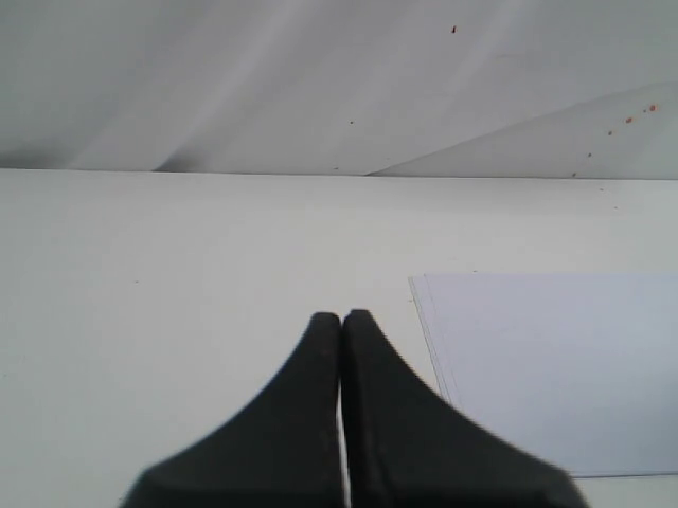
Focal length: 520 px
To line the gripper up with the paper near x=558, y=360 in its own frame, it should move 0.171 meters right and 0.166 meters down.
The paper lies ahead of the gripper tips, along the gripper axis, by 0.247 meters.
